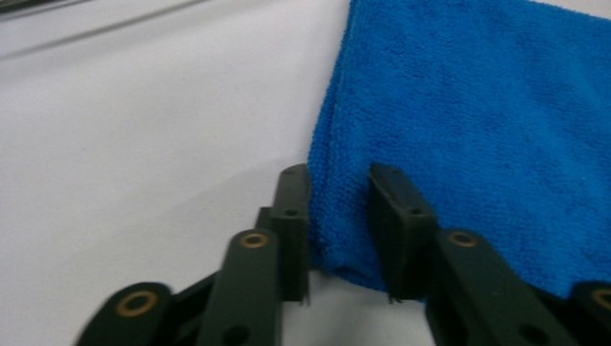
What's the 3D distance the point at <107, 186> to the cloth at <490, 108>?
A) 25.7 cm B) 14.2 cm C) 46.6 cm
=> B
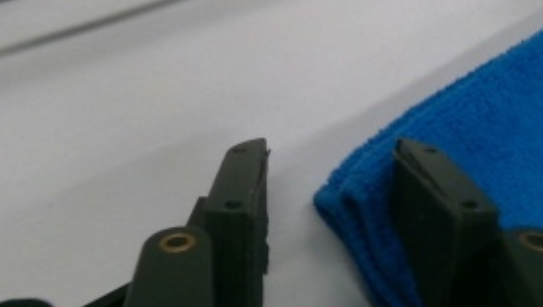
What's the 3D distance the point at <419, 24> to the point at <398, 162>?
A) 8.7 cm B) 17.3 cm
=> A
